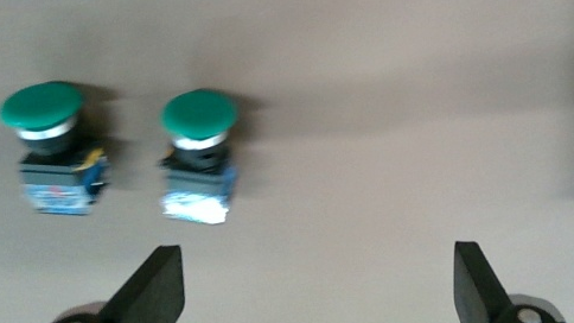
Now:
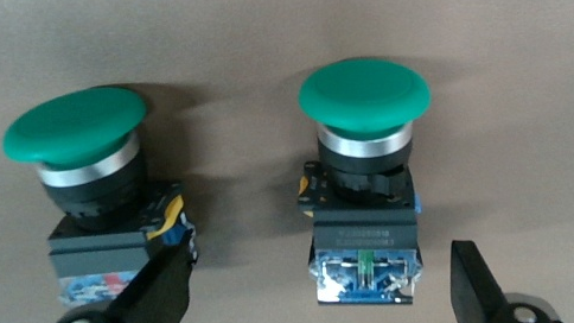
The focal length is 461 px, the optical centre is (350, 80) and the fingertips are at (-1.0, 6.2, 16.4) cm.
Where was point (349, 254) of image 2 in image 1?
[185, 194]
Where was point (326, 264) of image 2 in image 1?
[172, 198]
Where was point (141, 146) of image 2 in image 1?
[77, 119]
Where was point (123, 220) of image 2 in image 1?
[64, 158]
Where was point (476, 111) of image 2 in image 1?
[271, 127]
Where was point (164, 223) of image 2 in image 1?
[86, 163]
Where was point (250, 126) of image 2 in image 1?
[144, 115]
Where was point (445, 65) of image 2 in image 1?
[253, 100]
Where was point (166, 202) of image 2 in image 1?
[89, 151]
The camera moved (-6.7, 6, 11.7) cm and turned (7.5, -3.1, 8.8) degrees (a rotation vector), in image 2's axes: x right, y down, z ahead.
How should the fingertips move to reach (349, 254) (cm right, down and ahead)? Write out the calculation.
In image 1: (185, 194)
Lens distortion: small
With the camera's turn undone = (185, 194) rotated by (-7.5, 3.1, -8.8) degrees = (230, 281)
Disparity in x = 230 − 349 = -119 px
Pixels from centre = 230 − 350 = -120 px
Depth = (focal length × move right − pixels from centre × move ahead) ÷ disparity = (461 × (-6.7) − (-120) × 11.7) ÷ (-119) = (-3088.7 − (-1404)) ÷ (-119) = -1684.7 ÷ (-119) = 14.2 cm
Right of the camera = (x − centre x) × depth ÷ focal length = (349 − 350) × 14.2 ÷ 461 = 0.0 cm
Down from the camera = (y − centre y) × depth ÷ focal length = (254 − 80) × 14.2 ÷ 461 = 5.4 cm
Offset = (right, down, depth) − fingertips = (0.0, 5.4, 14.2) − (-1.0, 6.2, 16.4) = (1.0, -0.8, -2.2) cm
If I closed now, would that point be between the fingertips? maybe
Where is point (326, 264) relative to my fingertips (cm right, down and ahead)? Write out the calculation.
In image 1: (172, 198)
Lens distortion: small
With the camera's turn undone = (172, 198) rotated by (-7.5, 3.1, -8.8) degrees = (218, 287)
Disparity in x = 218 − 326 = -108 px
Pixels from centre = 218 − 350 = -132 px
Depth = (focal length × move right − pixels from centre × move ahead) ÷ disparity = (461 × (-6.7) − (-132) × 11.7) ÷ (-108) = (-3088.7 − (-1544.4)) ÷ (-108) = -1544.3 ÷ (-108) = 14.3 cm
Right of the camera = (x − centre x) × depth ÷ focal length = (326 − 350) × 14.3 ÷ 461 = -0.7 cm
Down from the camera = (y − centre y) × depth ÷ focal length = (264 − 80) × 14.3 ÷ 461 = 5.7 cm
Offset = (right, down, depth) − fingertips = (-0.7, 5.7, 14.3) − (-1.0, 6.2, 16.4) = (0.3, -0.5, -2.1) cm
If I closed now, would that point be between the fingertips? yes
